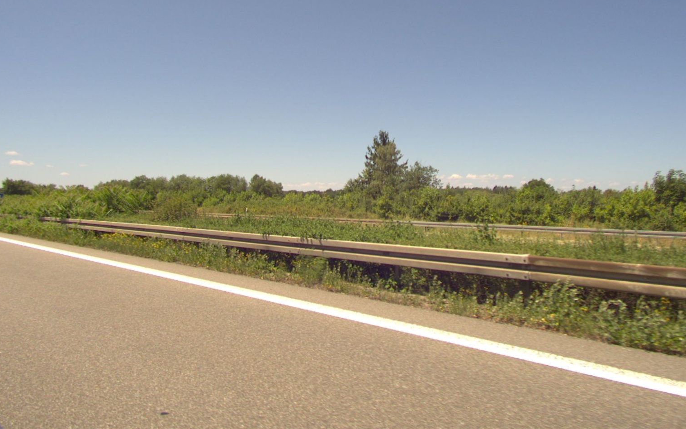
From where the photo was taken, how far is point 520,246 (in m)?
6.62

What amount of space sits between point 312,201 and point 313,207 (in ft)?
8.05

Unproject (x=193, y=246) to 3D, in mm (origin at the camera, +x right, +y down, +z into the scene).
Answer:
(-3552, 732, 10675)

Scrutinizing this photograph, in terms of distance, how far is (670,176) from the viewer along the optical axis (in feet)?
90.5

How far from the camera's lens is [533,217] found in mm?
31088

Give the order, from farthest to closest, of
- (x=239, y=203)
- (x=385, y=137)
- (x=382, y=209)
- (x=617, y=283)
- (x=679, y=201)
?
(x=385, y=137) > (x=239, y=203) > (x=382, y=209) > (x=679, y=201) > (x=617, y=283)

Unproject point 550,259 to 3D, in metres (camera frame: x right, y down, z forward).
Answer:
(2.41, 0.50, 5.34)

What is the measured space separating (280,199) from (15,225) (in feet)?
111

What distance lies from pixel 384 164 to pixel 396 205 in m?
32.5

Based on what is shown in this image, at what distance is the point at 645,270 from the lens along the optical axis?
4763 millimetres

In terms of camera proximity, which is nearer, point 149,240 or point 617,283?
point 617,283

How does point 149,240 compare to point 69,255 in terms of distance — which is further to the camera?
point 149,240

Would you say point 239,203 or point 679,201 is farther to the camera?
point 239,203

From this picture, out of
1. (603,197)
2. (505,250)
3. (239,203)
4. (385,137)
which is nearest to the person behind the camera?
(505,250)

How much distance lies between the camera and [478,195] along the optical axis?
35922mm

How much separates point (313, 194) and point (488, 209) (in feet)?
65.3

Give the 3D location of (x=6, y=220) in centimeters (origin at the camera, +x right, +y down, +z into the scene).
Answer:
(-1463, 25, 1939)

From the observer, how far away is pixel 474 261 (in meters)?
6.03

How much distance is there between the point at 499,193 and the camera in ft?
114

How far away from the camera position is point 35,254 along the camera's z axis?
39.3 feet

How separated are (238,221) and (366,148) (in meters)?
66.9

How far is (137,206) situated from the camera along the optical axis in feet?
53.6

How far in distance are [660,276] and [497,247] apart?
214cm
